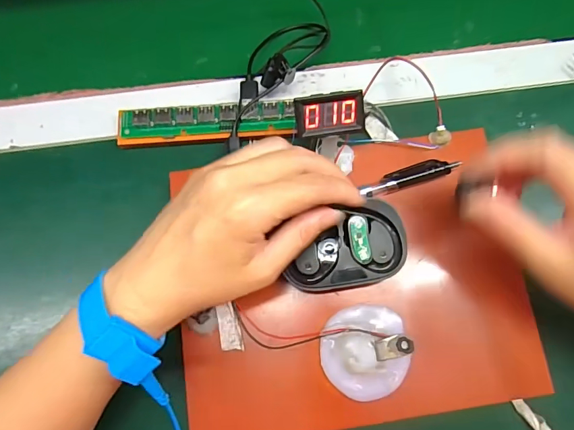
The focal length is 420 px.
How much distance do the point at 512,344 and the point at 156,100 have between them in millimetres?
338

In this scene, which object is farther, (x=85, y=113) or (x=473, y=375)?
(x=85, y=113)

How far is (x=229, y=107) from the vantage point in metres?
0.335

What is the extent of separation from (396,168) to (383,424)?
0.197m

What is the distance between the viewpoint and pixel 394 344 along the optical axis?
0.277 m

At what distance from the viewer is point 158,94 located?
0.363 m

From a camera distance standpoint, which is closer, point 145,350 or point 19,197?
point 145,350

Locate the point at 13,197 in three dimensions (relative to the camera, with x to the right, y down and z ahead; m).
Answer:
(-0.219, -0.015, 0.353)

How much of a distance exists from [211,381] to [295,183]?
164 millimetres

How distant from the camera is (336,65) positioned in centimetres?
36.0

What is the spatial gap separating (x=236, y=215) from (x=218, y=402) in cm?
15.5

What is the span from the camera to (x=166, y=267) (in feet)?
0.754

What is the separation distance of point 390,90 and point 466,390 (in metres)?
0.245

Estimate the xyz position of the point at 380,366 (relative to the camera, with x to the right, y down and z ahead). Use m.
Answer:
(0.064, 0.104, 0.285)

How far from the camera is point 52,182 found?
353mm

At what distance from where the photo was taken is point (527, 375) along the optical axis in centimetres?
28.3

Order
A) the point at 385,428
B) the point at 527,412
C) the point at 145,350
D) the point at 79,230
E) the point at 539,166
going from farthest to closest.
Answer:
1. the point at 79,230
2. the point at 385,428
3. the point at 527,412
4. the point at 145,350
5. the point at 539,166

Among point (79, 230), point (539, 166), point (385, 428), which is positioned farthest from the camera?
point (79, 230)

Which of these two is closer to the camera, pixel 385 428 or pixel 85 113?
pixel 385 428

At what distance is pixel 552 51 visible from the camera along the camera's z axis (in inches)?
13.44

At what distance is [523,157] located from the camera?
212mm

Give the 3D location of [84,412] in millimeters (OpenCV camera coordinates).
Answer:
(-116, 114, 251)

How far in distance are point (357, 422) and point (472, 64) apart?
1.013ft
